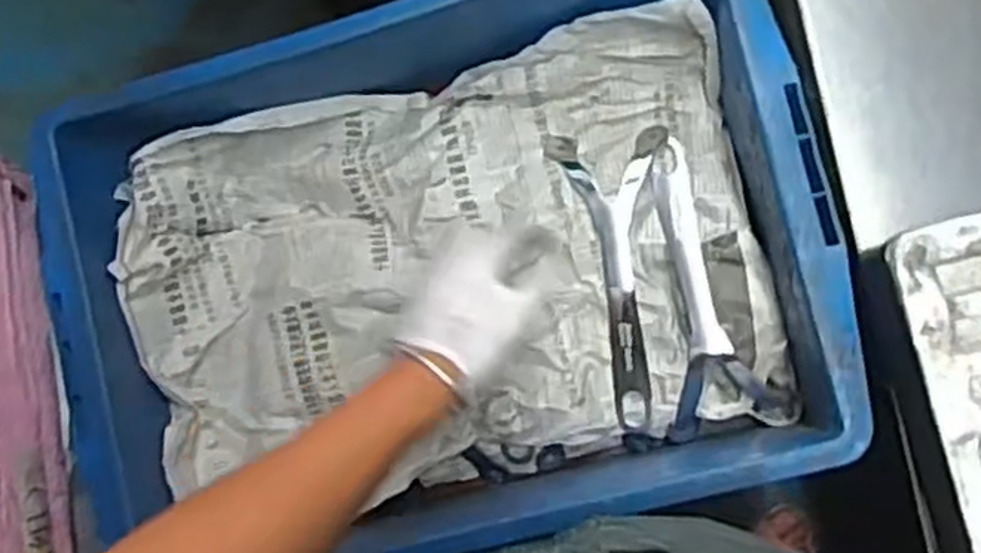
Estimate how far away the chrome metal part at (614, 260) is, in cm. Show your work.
Edge pixels: (645, 127), (645, 434)
Actual size: about 22.2 cm
Size in the image = 434 - 127 = 307 px
Focal length: about 970 px
Depth = focal length * actual size / size in the image = 970 * 22.2 / 307 = 70.1 cm
